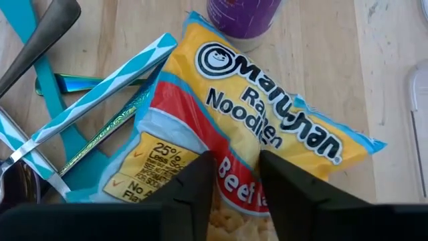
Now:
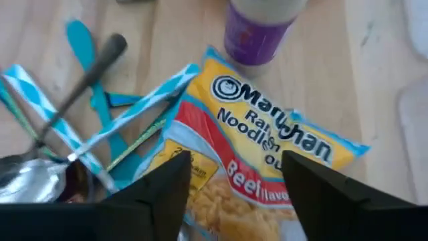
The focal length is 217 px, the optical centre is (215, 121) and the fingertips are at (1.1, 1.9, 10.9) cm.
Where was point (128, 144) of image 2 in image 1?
[87, 140]
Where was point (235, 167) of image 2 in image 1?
[228, 166]
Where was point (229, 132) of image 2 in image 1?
[221, 121]
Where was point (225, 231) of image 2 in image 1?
out of view
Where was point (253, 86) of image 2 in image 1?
[249, 59]
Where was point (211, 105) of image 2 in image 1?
[198, 85]
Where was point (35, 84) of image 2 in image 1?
out of view
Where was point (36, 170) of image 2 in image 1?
out of view
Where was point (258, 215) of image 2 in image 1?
[251, 228]
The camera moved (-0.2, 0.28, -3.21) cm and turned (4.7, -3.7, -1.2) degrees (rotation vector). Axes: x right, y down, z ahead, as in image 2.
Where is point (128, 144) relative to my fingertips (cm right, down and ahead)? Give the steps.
Same point in image 1: (87, 140)
Lens distortion: small
With the camera's turn undone = (87, 140) rotated by (-4.7, 3.7, 1.2) degrees = (104, 155)
Parallax in x = 104 − 128 = -24 px
Pixels from centre = 104 − 215 = -111 px
Depth = (focal length × move right − pixels from centre × move ahead) ÷ parallax = (217 × (-0.2) − (-111) × (-3.21)) ÷ (-24) = (-43.4 − 356.31) ÷ (-24) = -399.71 ÷ (-24) = 16.7 cm
Right of the camera = (x − centre x) × depth ÷ focal length = (128 − 215) × 16.7 ÷ 217 = -6.7 cm
Down from the camera = (y − centre y) × depth ÷ focal length = (144 − 121) × 16.7 ÷ 217 = 1.8 cm
From the fingertips = (right, down, depth) − fingertips = (-6.7, 1.8, 16.7) − (1.1, 1.9, 10.9) = (-7.8, -0.1, 5.8) cm
Would closing now pinch that exact spot? no
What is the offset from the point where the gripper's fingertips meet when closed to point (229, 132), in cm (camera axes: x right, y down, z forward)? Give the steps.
Same point in image 1: (221, 121)
Lens distortion: small
With the camera's turn undone = (221, 121) rotated by (-4.7, 3.7, 1.2) degrees = (235, 139)
Parallax in y = 139 − 132 = 7 px, too small to triangulate
Depth by eye ≈ 13.2 cm
Right of the camera = (x − centre x) × depth ÷ focal length = (229 − 215) × 13.2 ÷ 217 = 0.9 cm
Down from the camera = (y − centre y) × depth ÷ focal length = (132 − 121) × 13.2 ÷ 217 = 0.7 cm
From the fingertips = (right, down, depth) − fingertips = (0.9, 0.7, 13.2) − (1.1, 1.9, 10.9) = (-0.2, -1.2, 2.3) cm
Would closing now pinch that exact spot? no
